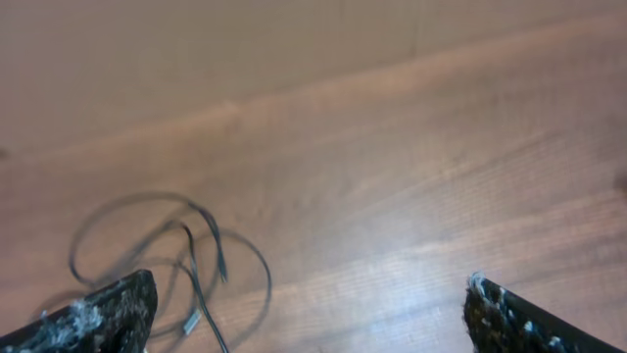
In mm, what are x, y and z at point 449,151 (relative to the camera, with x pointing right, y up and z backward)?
(218, 42, -514)

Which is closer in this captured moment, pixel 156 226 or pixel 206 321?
pixel 206 321

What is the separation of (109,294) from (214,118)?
1.857 ft

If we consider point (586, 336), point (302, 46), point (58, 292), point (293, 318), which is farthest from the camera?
point (302, 46)

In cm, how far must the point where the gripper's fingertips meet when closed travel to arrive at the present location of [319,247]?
36.2

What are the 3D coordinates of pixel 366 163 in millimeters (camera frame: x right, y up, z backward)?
(85, 23, -518)

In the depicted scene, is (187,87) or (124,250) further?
(187,87)

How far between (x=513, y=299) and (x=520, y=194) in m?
0.464

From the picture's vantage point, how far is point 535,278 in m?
0.402

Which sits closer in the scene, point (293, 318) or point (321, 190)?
point (293, 318)

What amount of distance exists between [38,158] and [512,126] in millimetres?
855

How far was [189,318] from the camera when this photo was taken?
1.365 feet

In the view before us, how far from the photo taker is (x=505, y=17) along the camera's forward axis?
2.017ft

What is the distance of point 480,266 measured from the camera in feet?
1.367

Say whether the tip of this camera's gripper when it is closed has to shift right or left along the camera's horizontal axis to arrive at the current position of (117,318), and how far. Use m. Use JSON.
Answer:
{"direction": "left", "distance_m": 0.047}

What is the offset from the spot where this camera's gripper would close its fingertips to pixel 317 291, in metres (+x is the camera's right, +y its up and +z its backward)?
(0.006, -0.117, -0.325)

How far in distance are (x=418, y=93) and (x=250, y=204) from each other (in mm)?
364

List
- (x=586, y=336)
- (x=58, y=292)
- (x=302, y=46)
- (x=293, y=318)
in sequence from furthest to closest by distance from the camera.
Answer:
1. (x=302, y=46)
2. (x=58, y=292)
3. (x=293, y=318)
4. (x=586, y=336)

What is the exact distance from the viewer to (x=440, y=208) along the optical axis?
1.524 ft

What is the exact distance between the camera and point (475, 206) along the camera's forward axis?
1.513 ft

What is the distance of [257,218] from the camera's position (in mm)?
485

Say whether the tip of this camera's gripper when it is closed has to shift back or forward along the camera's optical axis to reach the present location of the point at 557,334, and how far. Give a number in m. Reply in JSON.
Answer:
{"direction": "back", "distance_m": 0.034}

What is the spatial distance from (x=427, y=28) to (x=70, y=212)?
2.327 feet

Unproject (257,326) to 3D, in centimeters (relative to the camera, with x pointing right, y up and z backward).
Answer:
(-7.3, -18.9, -40.4)

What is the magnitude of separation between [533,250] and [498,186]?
0.100 metres

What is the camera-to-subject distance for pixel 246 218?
1.597 ft

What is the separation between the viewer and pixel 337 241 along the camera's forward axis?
0.453m
